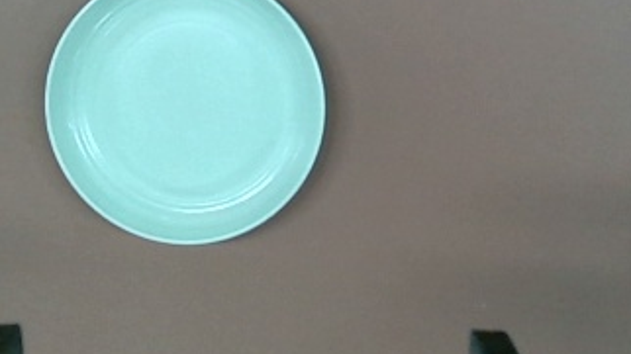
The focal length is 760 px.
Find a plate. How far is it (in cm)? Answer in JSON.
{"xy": [183, 87], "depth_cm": 55.5}
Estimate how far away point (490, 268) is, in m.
0.57
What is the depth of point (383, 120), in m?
0.56
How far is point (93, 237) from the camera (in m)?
0.57
